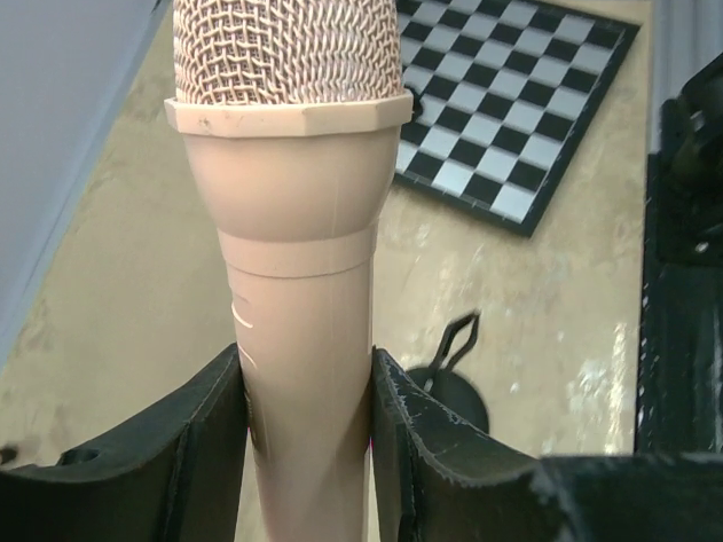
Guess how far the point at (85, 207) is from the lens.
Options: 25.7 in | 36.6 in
25.7 in
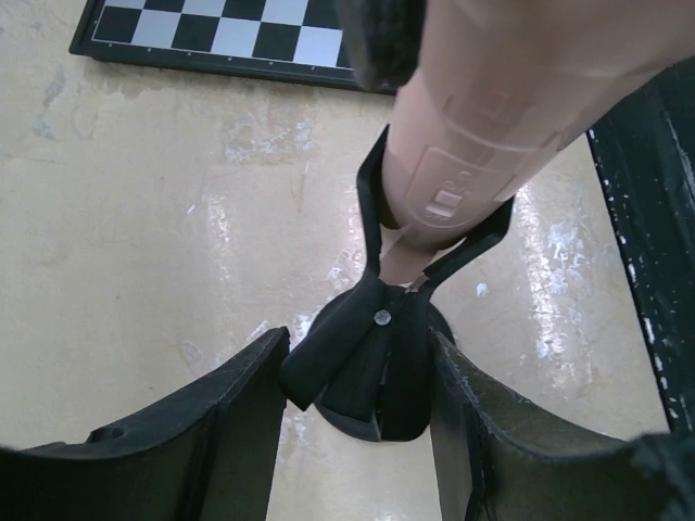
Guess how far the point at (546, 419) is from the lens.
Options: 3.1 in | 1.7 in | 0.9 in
3.1 in
